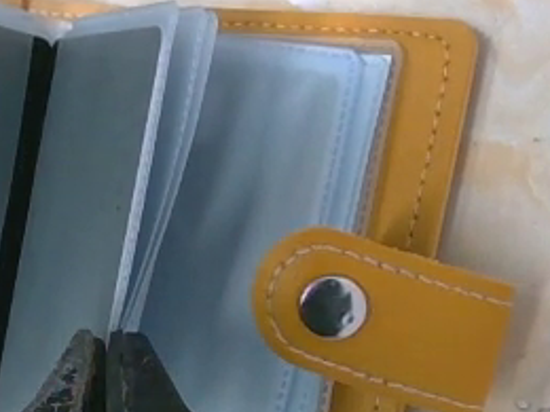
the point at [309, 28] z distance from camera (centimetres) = 17
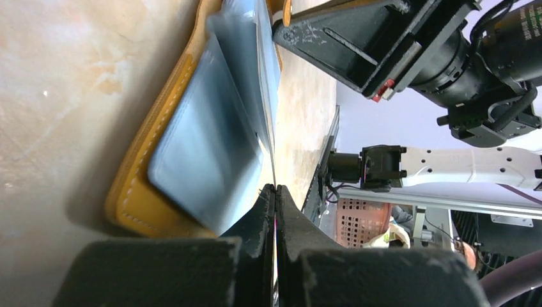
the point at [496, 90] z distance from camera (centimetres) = 26
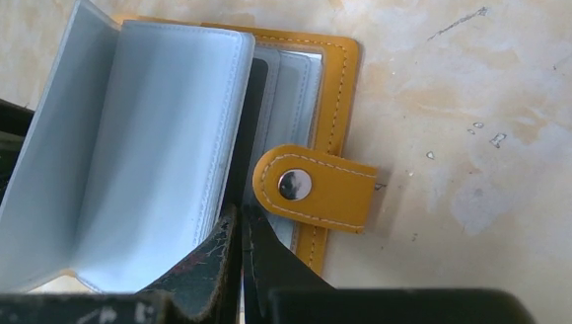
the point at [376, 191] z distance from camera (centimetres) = 14
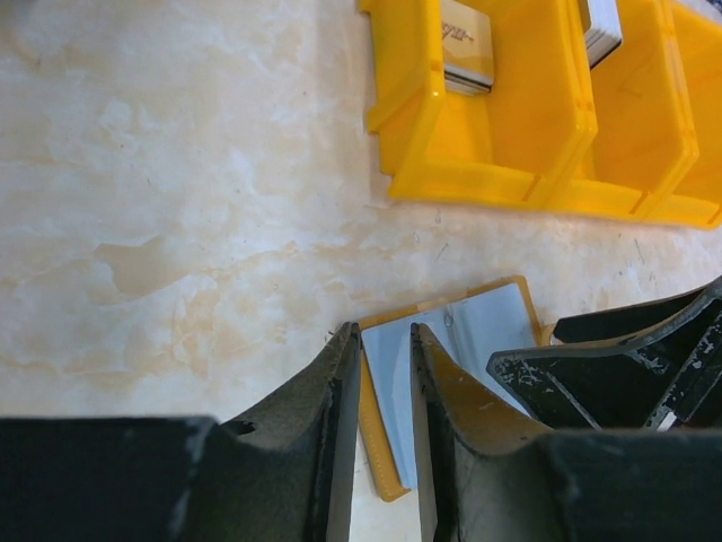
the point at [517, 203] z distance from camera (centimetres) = 33
